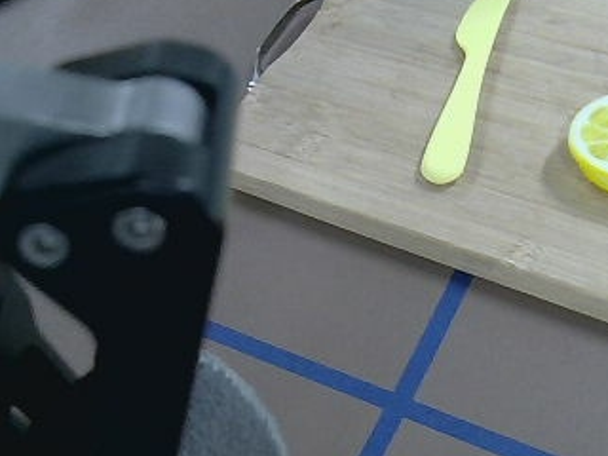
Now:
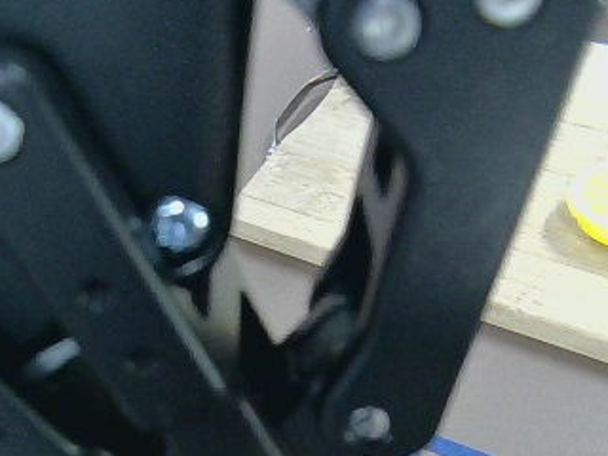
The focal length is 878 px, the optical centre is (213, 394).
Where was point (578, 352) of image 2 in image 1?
[574, 309]
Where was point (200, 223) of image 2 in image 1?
moved
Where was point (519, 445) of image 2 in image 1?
[505, 413]
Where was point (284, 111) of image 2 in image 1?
[267, 37]
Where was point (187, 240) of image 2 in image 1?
moved
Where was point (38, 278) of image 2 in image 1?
moved
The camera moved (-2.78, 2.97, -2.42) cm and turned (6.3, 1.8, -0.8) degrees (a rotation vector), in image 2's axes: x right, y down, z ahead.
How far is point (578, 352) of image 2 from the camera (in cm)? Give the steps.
Match in image 1: (574, 309)
Lens distortion: small
With the camera's turn undone = (574, 309) rotated by (-6.3, -1.8, 0.8) degrees = (541, 411)
Disparity in y = 411 - 352 = 59 px
Pixels from centre = 411 - 394 = 17 px
Depth = (focal length * move down - pixels from centre * move ahead) / disparity = (878 * 2.97 - 17 * (-2.42)) / 59 = (2607.66 - (-41.14)) / 59 = 2648.8 / 59 = 44.9 cm
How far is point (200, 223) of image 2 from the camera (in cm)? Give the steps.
Match in image 1: it moved, so can't triangulate
Depth: about 8.9 cm
